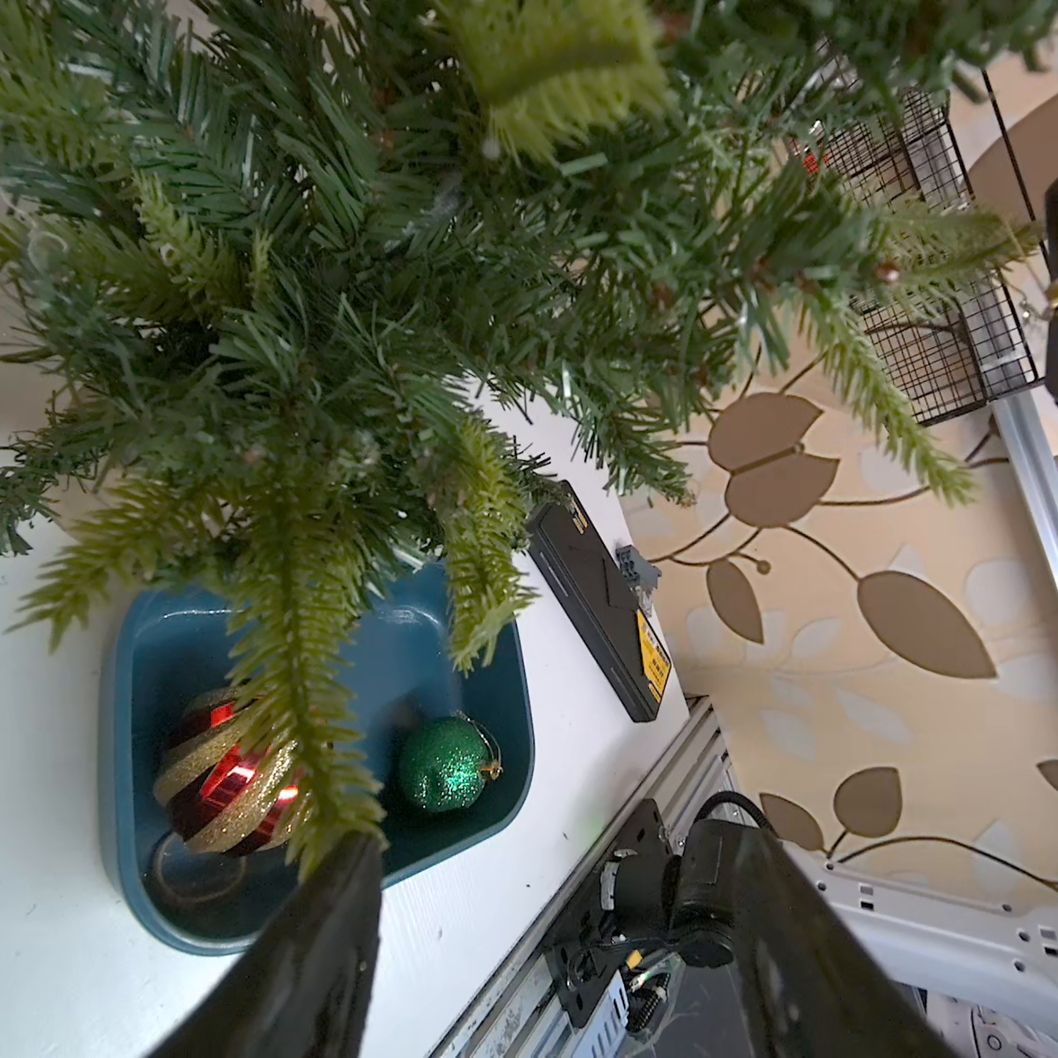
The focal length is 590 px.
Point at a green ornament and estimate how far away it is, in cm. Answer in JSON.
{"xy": [447, 762], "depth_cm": 36.7}
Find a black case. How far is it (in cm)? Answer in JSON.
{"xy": [576, 563], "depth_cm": 58.8}
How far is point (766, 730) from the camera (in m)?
0.762
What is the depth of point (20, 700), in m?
0.258
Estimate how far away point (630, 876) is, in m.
0.498
